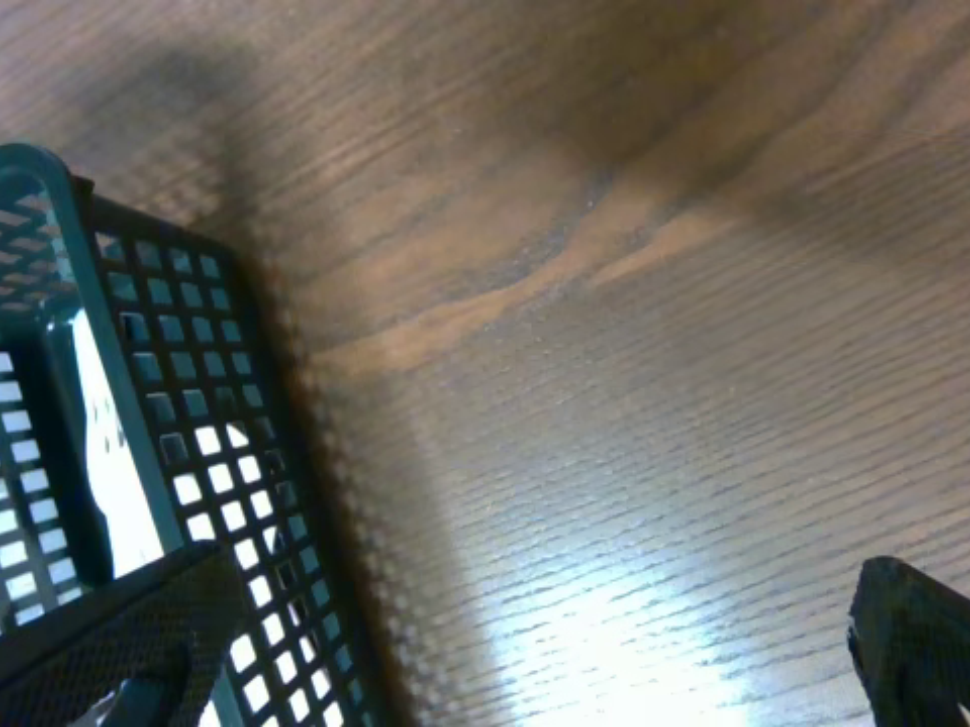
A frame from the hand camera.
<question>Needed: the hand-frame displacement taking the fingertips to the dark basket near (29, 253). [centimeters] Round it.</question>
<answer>That's 17 cm left, 1 cm up and 14 cm forward.</answer>
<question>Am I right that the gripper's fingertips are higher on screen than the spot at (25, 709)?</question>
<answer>Yes.</answer>
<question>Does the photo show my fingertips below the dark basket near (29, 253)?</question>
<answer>Yes.</answer>
